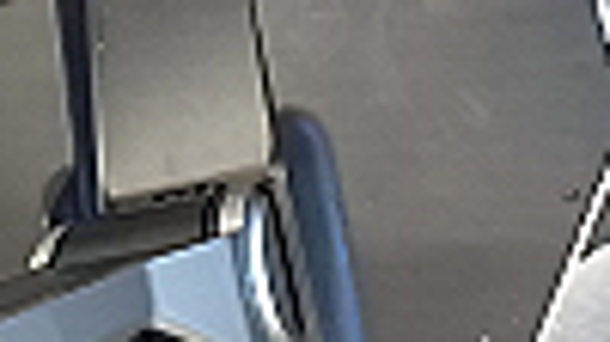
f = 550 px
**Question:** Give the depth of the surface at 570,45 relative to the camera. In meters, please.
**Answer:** approx. 0.384 m

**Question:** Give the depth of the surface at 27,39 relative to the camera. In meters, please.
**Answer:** approx. 0.506 m

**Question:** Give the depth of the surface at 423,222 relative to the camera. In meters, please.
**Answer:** approx. 0.392 m

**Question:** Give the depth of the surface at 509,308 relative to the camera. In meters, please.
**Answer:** approx. 0.375 m

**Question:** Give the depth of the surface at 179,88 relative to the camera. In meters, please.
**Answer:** approx. 0.494 m

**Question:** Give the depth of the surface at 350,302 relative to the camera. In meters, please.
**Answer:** approx. 0.387 m

